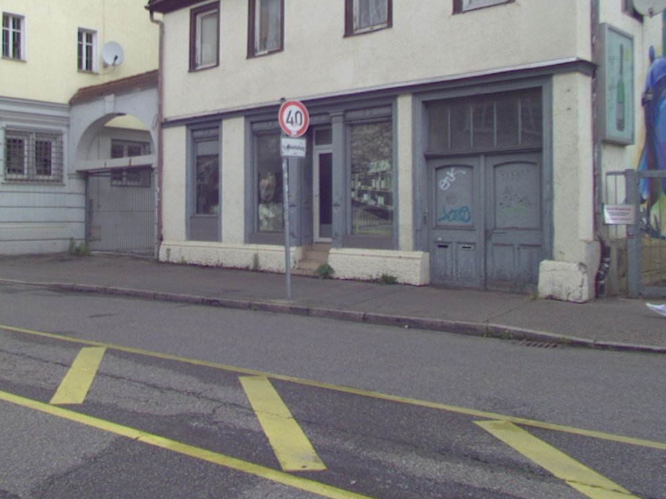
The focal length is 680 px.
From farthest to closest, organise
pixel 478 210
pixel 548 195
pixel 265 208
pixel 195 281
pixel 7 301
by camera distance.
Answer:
pixel 265 208 → pixel 195 281 → pixel 478 210 → pixel 548 195 → pixel 7 301

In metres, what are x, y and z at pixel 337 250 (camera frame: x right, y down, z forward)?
(0.05, 0.00, 13.97)

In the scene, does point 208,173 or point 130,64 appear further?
point 130,64

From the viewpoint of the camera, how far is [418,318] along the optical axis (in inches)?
383

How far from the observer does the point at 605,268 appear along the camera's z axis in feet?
38.4

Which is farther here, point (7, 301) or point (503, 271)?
point (503, 271)

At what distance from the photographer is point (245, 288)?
490 inches

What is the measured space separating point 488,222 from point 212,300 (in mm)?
4965

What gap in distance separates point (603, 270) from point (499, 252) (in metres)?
1.57

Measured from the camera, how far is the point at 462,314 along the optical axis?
9987 mm

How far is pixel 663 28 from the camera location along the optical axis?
14.6m

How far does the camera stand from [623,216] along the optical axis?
38.7ft

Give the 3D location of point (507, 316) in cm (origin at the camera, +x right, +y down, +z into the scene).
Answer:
(231, 87, 1000)

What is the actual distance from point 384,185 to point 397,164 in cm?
61

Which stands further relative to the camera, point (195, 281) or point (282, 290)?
point (195, 281)

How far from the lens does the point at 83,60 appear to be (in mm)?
20017

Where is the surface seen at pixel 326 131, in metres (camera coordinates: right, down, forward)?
(-0.15, -2.50, 14.86)

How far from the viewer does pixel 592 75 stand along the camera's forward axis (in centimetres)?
1171

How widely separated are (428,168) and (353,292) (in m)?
2.79

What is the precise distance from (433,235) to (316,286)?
2.31m

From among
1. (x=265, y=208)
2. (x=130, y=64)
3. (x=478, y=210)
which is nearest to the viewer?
(x=478, y=210)

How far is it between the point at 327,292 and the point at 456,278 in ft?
7.84

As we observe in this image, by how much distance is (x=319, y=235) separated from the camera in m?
15.0
